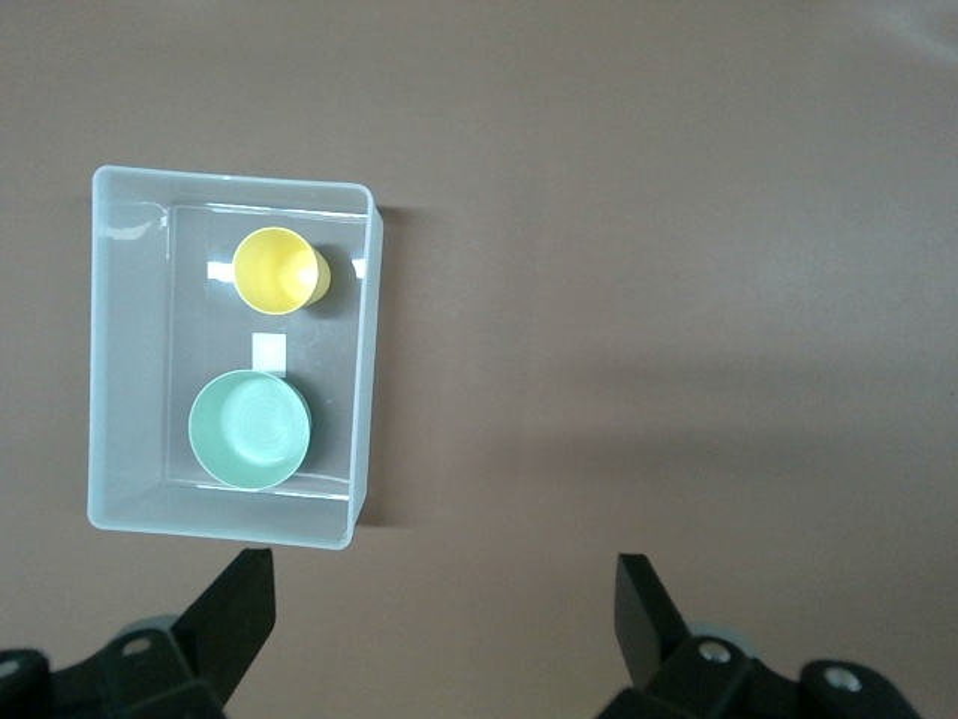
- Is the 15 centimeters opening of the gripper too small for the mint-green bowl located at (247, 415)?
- no
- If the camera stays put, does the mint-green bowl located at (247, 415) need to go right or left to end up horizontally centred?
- right
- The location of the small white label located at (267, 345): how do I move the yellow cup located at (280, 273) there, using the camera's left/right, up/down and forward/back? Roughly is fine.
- 2 centimeters to the left, 7 centimeters down, 2 centimeters forward
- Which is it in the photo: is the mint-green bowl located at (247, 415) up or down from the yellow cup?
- down
